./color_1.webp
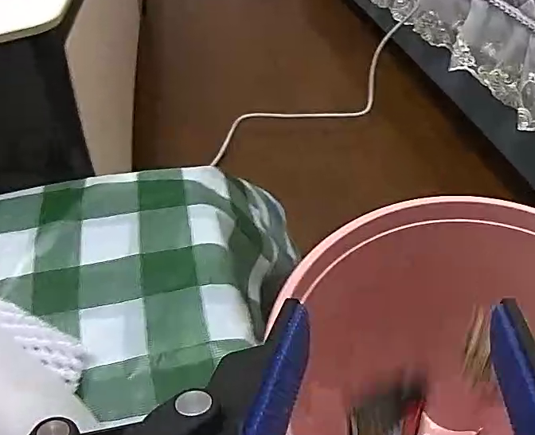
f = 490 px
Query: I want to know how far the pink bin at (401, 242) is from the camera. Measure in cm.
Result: 31.4 centimetres
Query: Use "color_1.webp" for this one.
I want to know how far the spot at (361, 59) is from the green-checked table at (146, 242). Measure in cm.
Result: 91.5 centimetres
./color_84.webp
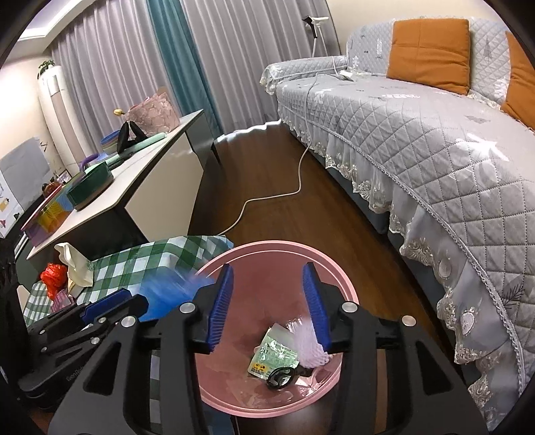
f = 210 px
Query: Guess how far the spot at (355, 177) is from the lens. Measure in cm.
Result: 53.8 centimetres
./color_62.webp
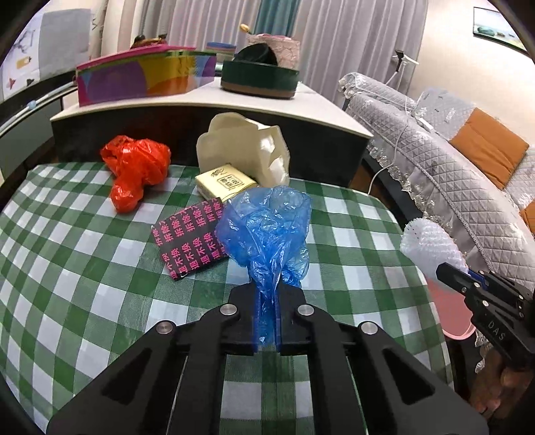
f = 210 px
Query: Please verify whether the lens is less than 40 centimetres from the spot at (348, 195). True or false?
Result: true
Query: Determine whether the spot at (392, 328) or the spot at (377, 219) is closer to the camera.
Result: the spot at (392, 328)
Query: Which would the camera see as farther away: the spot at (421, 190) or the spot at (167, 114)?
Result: the spot at (421, 190)
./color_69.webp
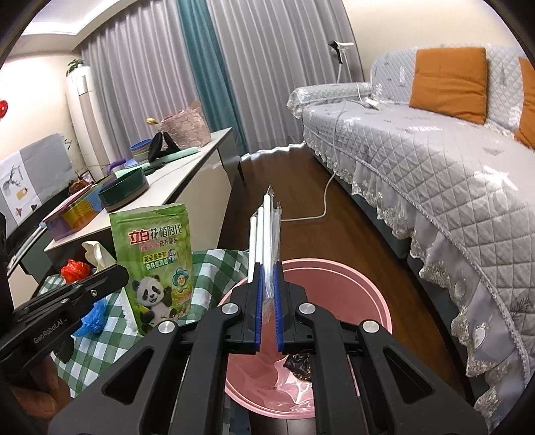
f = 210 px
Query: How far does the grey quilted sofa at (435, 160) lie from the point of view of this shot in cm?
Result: 28.3 centimetres
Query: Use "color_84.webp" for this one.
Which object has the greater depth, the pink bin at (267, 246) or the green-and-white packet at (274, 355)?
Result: the green-and-white packet
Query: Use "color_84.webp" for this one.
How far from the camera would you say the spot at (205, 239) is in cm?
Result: 40.8 centimetres
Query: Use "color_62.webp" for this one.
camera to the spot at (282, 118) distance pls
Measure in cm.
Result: 24.6 centimetres
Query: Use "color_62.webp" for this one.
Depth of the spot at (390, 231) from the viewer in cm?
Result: 26.6 centimetres
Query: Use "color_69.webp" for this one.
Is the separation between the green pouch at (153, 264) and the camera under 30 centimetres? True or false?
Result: true
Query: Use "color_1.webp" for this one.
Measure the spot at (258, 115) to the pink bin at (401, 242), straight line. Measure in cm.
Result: 61.2 centimetres
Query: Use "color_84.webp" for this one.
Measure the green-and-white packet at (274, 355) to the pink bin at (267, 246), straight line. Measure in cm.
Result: 27.1 centimetres
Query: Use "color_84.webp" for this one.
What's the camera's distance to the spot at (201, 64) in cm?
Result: 146.4 centimetres
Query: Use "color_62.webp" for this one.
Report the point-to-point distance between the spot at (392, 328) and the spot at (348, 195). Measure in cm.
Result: 20.7 centimetres
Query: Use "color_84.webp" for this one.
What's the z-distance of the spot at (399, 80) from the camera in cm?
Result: 67.1 centimetres
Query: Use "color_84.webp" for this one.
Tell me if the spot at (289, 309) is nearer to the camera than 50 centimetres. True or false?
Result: true
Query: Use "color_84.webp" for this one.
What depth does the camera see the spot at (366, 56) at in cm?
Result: 96.8 centimetres
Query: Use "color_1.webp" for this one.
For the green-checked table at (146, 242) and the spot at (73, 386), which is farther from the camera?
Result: the green-checked table at (146, 242)
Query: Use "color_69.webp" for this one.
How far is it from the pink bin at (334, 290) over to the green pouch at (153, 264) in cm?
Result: 27.9 centimetres
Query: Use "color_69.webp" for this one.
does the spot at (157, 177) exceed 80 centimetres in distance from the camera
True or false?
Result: false
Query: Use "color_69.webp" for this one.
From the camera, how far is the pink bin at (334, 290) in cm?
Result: 32.2 centimetres
